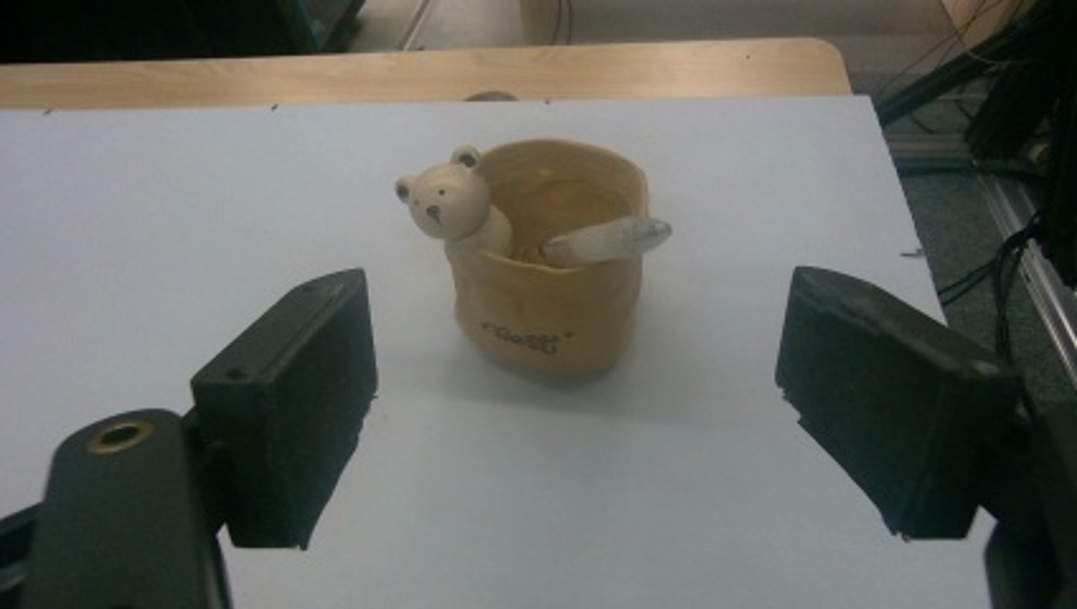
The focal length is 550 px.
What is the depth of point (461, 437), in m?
0.236
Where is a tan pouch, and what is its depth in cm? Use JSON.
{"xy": [544, 315], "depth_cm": 20.6}
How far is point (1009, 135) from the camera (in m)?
1.114
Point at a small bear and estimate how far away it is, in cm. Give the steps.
Pixel: (443, 194)
Endpoints: (435, 169), (477, 250)
Size in pixels = sqrt((477 - 435)^2 + (250 - 169)^2) = 91 px
True size: about 3.1 cm
Distance from the camera = focal length * true size / size in pixels = 550 * 3.1 / 91 = 18.7 cm
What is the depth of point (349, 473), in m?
0.232
